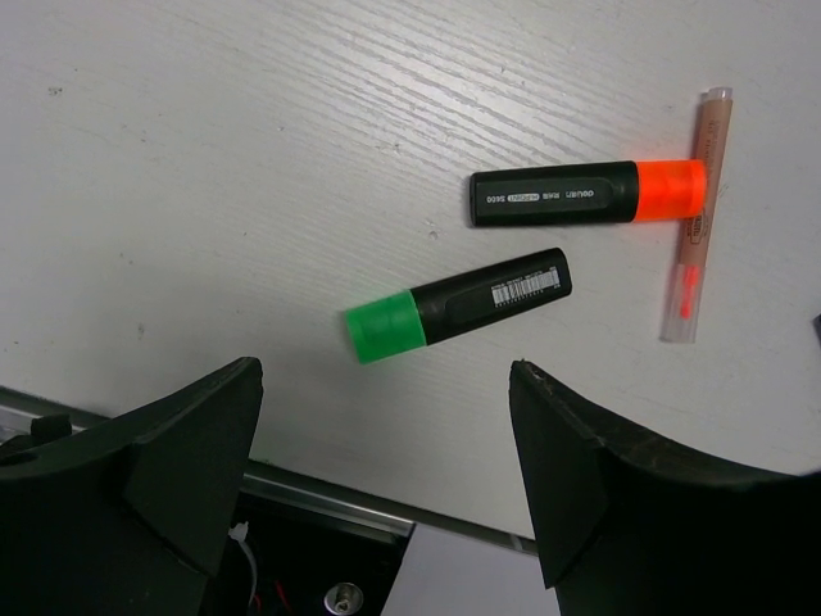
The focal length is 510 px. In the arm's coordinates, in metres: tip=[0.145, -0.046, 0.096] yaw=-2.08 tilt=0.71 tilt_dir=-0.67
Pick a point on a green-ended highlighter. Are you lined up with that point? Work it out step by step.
Green-ended highlighter: pixel (431, 313)
Spot straight below the gripper: (367, 320)
Gap right in the image ≈ 0.028 m
Gap up in the image ≈ 0.003 m
Image right, in the arm's axes = (cos(yaw), sin(yaw)) = (cos(-2.08), sin(-2.08)) = (-0.487, -0.873)
Image up, in the arm's axes = (-sin(yaw), cos(yaw)) = (0.873, -0.487)
Move = gap right · image right + gap up · image up = 0.028 · (-0.487, -0.873) + 0.003 · (0.873, -0.487) = (-0.011, -0.026) m
New position = tip + move = (0.145, -0.046) + (-0.011, -0.026) = (0.134, -0.072) m
Length of the move = √((-0.011)² + (-0.026)²) = 0.028 m
Lined up (within 0.02 m)? 0.028 ≥ 0.02, so no
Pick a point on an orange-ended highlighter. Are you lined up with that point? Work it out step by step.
Orange-ended highlighter: pixel (685, 298)
Spot straight below the gripper: (367, 320)
Gap right in the image ≈ 0.155 m
Gap up in the image ≈ 0.006 m
Image right, in the arm's axes = (cos(yaw), sin(yaw)) = (cos(-2.08), sin(-2.08)) = (-0.487, -0.873)
Image up, in the arm's axes = (-sin(yaw), cos(yaw)) = (0.873, -0.487)
Move = gap right · image right + gap up · image up = 0.155 · (-0.487, -0.873) + 0.006 · (0.873, -0.487) = (-0.070, -0.138) m
New position = tip + move = (0.145, -0.046) + (-0.070, -0.138) = (0.075, -0.184) m
Length of the move = √((-0.070)² + (-0.138)²) = 0.155 m
Lined up (within 0.02 m)? 0.155 ≥ 0.02, so no
